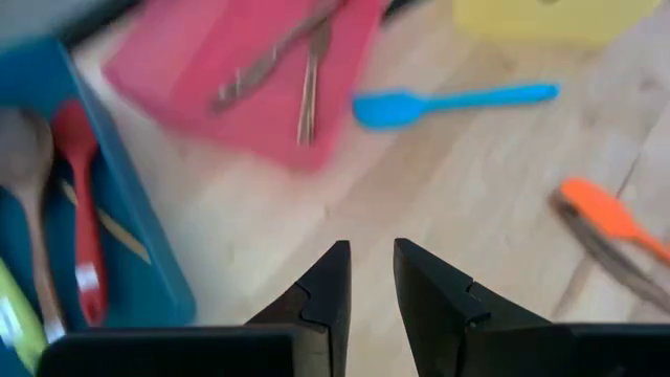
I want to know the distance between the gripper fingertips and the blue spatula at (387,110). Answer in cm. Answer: 23.4 centimeters
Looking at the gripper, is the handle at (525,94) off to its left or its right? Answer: right
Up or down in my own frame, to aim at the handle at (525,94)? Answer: up
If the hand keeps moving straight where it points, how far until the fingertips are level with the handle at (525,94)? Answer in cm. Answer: 24.7 centimeters
